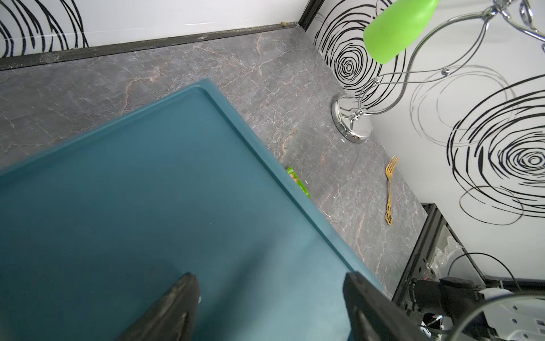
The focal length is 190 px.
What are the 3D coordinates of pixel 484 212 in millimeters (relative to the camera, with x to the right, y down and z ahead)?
(628, 107, 558)

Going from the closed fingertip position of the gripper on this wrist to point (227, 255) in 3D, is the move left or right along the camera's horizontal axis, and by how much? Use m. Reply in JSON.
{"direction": "left", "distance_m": 0.025}

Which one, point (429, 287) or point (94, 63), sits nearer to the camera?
point (94, 63)

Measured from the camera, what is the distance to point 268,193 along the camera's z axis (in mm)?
134

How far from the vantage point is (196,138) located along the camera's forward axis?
123 millimetres

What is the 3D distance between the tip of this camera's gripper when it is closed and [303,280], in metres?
0.040

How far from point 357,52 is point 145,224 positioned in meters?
0.731

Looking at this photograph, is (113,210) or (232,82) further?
(232,82)

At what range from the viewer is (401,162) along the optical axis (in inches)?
25.87

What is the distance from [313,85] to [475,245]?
0.703 m

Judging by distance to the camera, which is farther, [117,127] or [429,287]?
[429,287]

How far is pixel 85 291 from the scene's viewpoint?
82mm

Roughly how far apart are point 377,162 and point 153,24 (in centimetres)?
64.8

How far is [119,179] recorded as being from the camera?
0.099 m

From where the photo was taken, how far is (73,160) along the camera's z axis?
93 millimetres

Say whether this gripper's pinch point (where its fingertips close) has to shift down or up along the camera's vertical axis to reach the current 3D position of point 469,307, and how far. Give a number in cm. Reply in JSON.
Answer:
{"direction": "down", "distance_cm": 17.9}

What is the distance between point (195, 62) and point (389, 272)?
0.638 m

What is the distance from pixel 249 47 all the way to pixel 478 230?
2.778 feet

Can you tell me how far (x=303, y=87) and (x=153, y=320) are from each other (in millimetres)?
563

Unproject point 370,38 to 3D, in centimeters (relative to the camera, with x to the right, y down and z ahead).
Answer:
(20.2, -25.6, 38.7)

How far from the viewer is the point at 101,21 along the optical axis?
331 millimetres

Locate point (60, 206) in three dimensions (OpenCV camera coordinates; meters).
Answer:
(-0.096, 0.014, 0.087)

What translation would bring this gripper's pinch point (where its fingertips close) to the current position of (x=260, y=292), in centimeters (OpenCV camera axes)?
(-0.6, 1.5, 1.6)

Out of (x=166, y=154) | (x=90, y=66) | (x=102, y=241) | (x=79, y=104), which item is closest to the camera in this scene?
(x=102, y=241)

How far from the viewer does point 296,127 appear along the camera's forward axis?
478mm

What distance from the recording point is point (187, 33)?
444 mm

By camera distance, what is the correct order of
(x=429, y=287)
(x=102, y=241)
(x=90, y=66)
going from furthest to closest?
(x=429, y=287), (x=90, y=66), (x=102, y=241)
